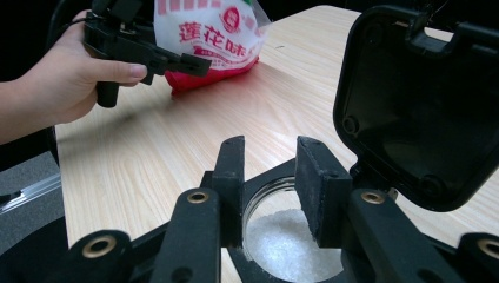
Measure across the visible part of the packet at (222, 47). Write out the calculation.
Actual size ≈ 12.7 cm
Edge pixels: (161, 47), (260, 47)
Size in pixels = 260 - 161 = 99 px
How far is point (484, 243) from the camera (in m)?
0.057
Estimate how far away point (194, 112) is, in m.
0.349
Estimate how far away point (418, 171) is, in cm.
11.0
